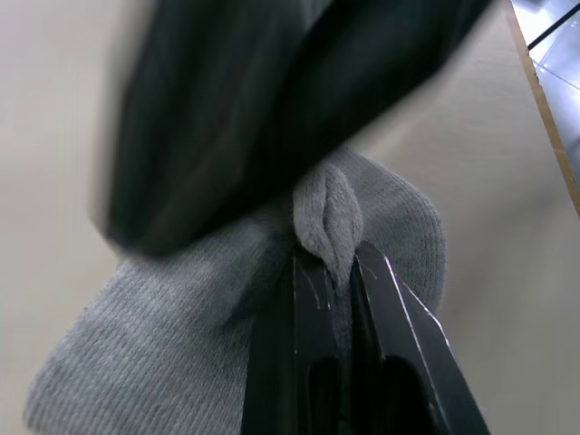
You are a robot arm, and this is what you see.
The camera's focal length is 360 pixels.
Query: What's the range from the camera to the spot at (253, 296)? Use cm. Just the number.
Result: 8.1
Query: Measure the spot at (438, 124) to the grey knit located at (328, 213), straight line. Use cm. Just the number.
Result: 8.1
Query: Let me know the depth of the grey knit located at (328, 213). Use cm. Just the number.
Result: 8.8
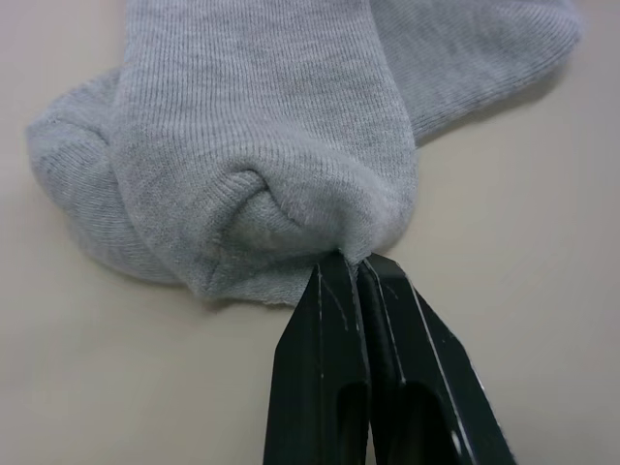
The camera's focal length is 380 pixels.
Query: What's the range from the camera to the socks located at (271, 125)? Use cm. Just the number.
Result: 9.3
Query: Measure the socks located at (271, 125) to the spot at (359, 64), straight line. Use cm. Just the number.
Result: 3.4
Query: Let me know the depth of the spot at (433, 112). Use cm. Just the number.
Result: 10.4
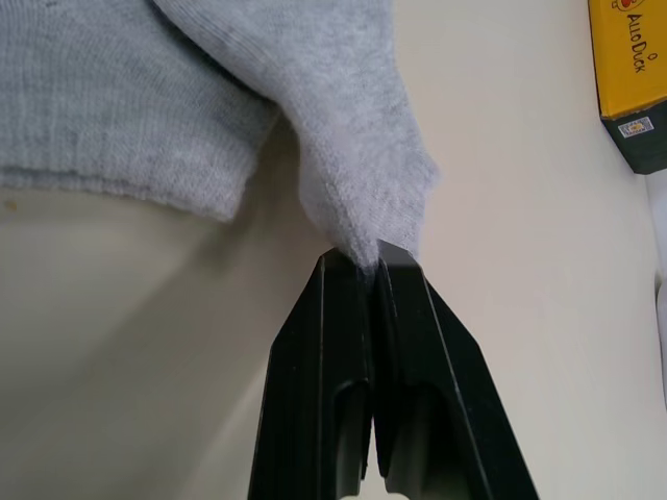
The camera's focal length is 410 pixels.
Query: What's the range from the camera to the spot at (67, 184)? Use cm. Just the number.
Result: 7.3
Query: Measure the spot at (225, 34) to the spot at (198, 271), straight line. Use cm. Just the number.
Result: 5.0
Query: Let me know the depth of the spot at (198, 271). Use cm. Just the number.
Result: 8.5
